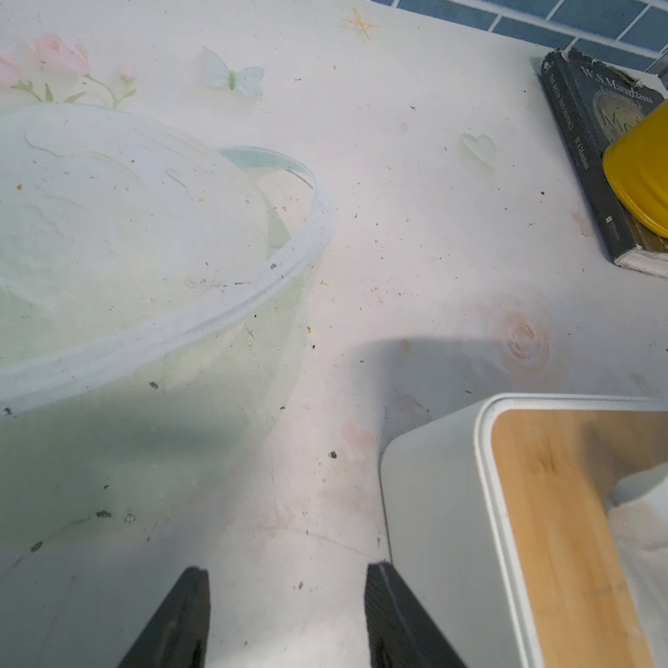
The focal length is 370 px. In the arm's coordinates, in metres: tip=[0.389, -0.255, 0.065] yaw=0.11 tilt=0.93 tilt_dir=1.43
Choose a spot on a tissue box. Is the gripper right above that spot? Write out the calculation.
Tissue box: at (438, 521)
Spot straight below the gripper: (243, 560)
Gap right in the picture ≈ 0.059 m
Gap up in the picture ≈ 0.012 m
Picture right, in the arm's axes = (cos(yaw), sin(yaw)) = (cos(0.11), sin(0.11)) = (0.994, 0.110)
Picture up, in the arm's axes = (-sin(yaw), cos(yaw)) = (-0.110, 0.994)
Move = gap right × picture right + gap up × picture up = 0.059 × (0.994, 0.110) + 0.012 × (-0.110, 0.994) = (0.057, 0.018) m
Target = tip + move = (0.389, -0.255) + (0.057, 0.018) = (0.446, -0.237) m
Distance to move = √(0.057² + 0.018²) = 0.060 m
Lined up (within 0.02 m)? 0.060 ≥ 0.02, so no
